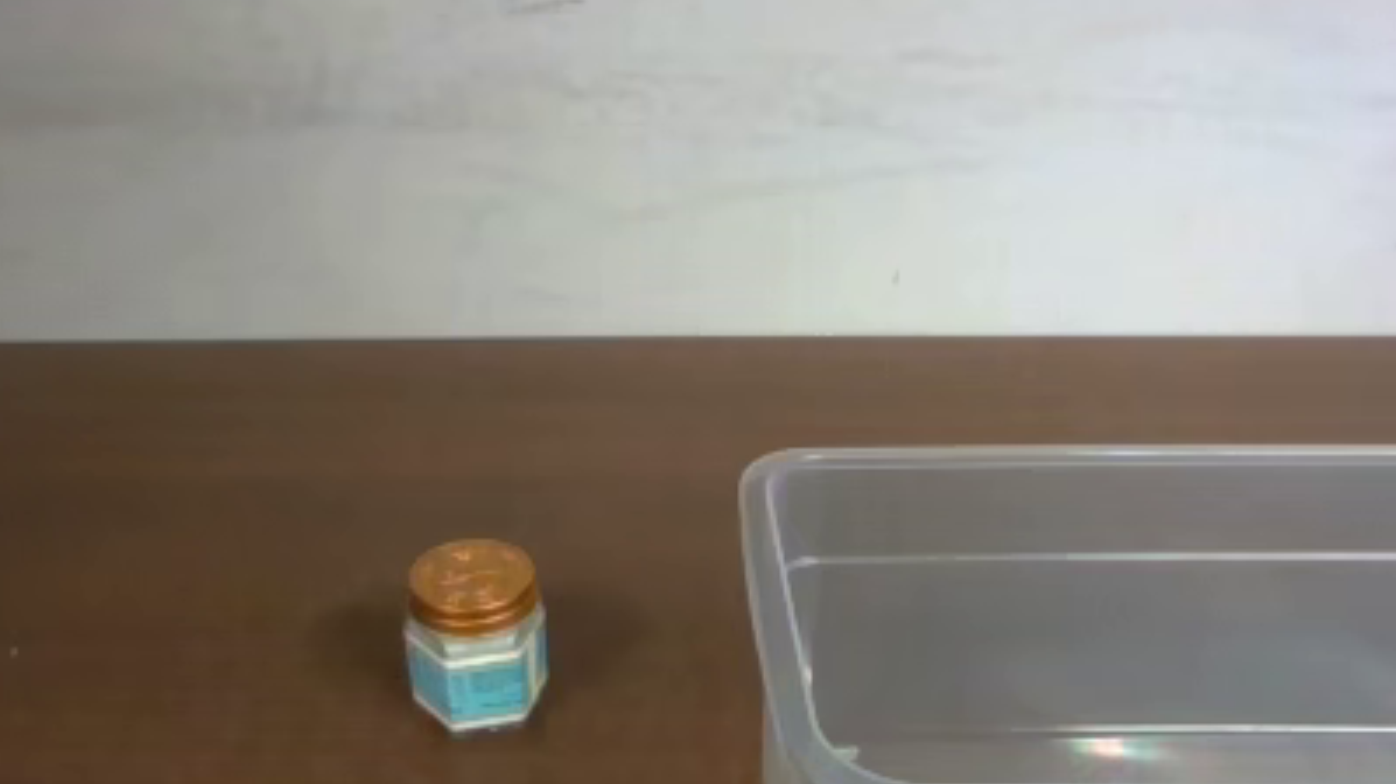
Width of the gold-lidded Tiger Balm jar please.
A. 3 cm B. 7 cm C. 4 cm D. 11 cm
C. 4 cm
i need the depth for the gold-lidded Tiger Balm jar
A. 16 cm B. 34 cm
B. 34 cm
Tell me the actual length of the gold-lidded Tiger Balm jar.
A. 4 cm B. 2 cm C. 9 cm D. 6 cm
D. 6 cm
